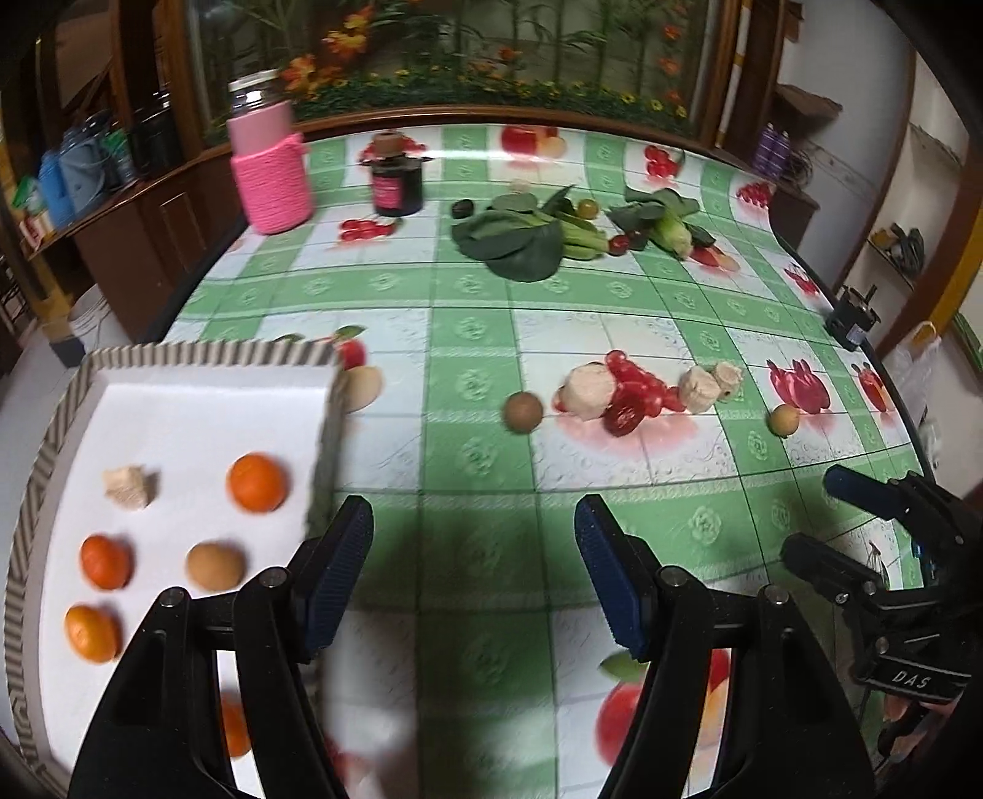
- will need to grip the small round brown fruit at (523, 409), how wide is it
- 0.022 m
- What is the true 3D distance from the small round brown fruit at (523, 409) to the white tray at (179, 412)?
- 0.220 m
